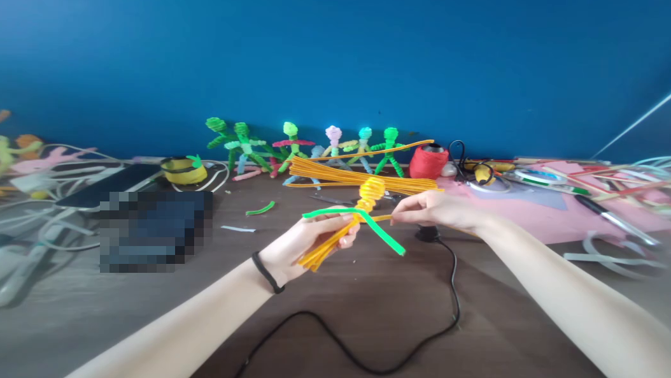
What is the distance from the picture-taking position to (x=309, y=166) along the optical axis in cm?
41.5

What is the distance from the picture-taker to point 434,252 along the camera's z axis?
10.78 inches

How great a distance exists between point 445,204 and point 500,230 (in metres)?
0.07

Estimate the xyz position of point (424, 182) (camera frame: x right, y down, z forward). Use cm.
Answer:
(18.2, -1.9, 39.8)

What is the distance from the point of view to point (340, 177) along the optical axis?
41.2 cm

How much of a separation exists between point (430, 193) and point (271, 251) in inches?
8.18

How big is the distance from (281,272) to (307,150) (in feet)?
1.05

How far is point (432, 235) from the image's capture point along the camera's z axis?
0.29m

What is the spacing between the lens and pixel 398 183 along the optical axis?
0.41 m

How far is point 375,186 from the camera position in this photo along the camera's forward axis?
0.696 ft

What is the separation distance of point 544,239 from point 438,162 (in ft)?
0.77

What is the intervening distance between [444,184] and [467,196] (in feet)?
0.19

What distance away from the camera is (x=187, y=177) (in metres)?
0.40

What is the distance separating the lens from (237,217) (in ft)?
1.16

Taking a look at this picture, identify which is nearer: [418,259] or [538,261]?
[538,261]

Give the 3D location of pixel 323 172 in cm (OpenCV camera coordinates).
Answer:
(-2.3, -4.5, 41.4)

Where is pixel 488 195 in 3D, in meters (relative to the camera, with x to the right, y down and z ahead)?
(0.302, 0.015, 0.371)

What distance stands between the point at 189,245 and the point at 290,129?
0.29 meters

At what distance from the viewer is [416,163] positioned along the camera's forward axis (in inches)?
15.84
